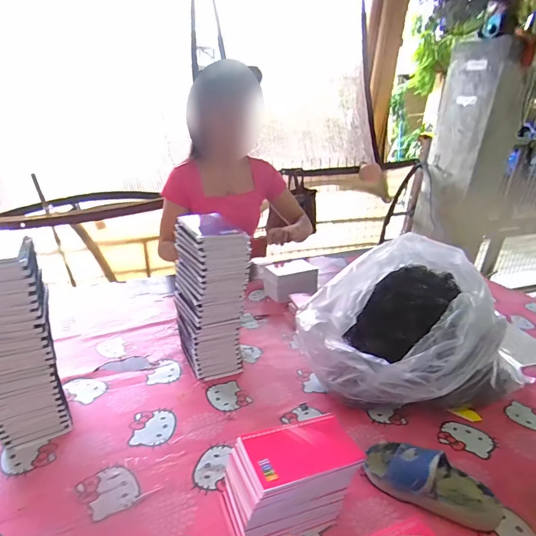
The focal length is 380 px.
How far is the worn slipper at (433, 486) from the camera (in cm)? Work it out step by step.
Opposite edges: (366, 453), (504, 510)
Physical span across the view: about 20.5 cm
Span in the image = sqrt((504 - 366)^2 + (510 - 453)^2) = 149 px
Depth = focal length * physical span / span in the image = 380 * 20.5 / 149 = 52.3 cm
